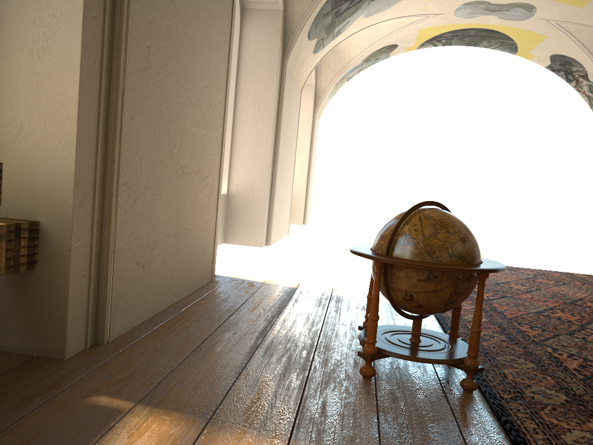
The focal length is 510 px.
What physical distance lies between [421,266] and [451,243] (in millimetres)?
373

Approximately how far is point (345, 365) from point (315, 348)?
0.45m

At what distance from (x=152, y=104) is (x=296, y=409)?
9.91 feet

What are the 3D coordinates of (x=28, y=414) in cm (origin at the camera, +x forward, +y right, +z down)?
(301, -157, 106)

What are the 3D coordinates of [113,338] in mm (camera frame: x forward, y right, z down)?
(4440, -1585, 910)

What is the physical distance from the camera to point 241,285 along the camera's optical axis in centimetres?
720

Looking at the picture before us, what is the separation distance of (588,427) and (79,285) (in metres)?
3.79

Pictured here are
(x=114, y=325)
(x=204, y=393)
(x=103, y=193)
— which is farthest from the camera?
(x=114, y=325)

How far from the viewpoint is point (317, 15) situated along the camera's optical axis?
11.7m

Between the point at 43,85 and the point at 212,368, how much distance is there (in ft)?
8.00

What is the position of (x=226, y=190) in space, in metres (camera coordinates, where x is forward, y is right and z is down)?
(11.58, -1.59, -0.96)

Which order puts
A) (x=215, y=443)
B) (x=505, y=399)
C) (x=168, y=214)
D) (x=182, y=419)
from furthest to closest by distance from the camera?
(x=168, y=214)
(x=505, y=399)
(x=182, y=419)
(x=215, y=443)

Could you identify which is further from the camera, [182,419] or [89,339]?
[89,339]

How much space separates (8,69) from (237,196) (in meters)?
7.94

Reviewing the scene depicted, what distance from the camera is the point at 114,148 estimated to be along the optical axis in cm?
414

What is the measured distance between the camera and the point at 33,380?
3.46 meters

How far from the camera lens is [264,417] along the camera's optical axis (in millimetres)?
3228

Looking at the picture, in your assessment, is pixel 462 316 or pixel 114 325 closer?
pixel 114 325

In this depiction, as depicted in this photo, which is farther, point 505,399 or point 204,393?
point 505,399

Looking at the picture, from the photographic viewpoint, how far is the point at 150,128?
477cm

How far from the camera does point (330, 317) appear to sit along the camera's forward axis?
589 centimetres

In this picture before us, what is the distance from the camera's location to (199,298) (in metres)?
6.22

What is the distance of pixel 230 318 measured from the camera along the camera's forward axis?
17.9 feet
